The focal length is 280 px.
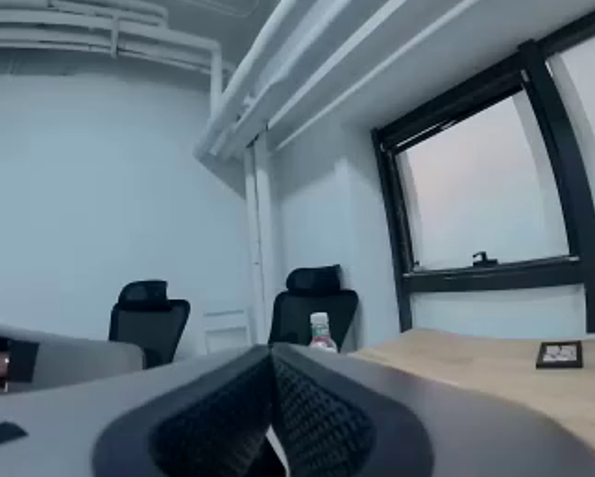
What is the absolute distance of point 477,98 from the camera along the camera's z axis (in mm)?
1055

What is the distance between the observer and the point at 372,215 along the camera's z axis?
1.475 meters

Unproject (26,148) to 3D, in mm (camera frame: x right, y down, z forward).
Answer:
(-1957, -593, 1417)

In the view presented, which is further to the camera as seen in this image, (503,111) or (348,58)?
(348,58)

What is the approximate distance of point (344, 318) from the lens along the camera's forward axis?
1.312 meters

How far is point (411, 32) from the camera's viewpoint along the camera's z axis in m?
1.011

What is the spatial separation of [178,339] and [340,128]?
142.4 centimetres

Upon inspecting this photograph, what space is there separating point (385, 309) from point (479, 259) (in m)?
0.520

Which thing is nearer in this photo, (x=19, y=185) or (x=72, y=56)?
(x=19, y=185)

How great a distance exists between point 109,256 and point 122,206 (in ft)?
1.229

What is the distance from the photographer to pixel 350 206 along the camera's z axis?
4.625ft

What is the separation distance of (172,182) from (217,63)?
97.7 centimetres

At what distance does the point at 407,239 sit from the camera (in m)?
1.486

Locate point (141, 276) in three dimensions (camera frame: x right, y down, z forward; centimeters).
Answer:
(-110.1, 29.4, 181.5)

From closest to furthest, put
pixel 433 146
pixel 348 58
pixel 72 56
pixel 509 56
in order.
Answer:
pixel 509 56, pixel 348 58, pixel 433 146, pixel 72 56

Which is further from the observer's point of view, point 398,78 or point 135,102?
point 135,102

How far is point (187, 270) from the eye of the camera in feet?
6.556

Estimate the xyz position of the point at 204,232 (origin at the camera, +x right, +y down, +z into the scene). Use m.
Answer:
(-0.725, -0.041, 2.098)

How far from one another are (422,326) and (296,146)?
53.52 inches

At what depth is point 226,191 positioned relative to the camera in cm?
223.7

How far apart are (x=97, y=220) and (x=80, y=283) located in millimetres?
455

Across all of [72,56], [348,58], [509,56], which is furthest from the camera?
[72,56]

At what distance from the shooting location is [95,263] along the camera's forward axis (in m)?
1.652
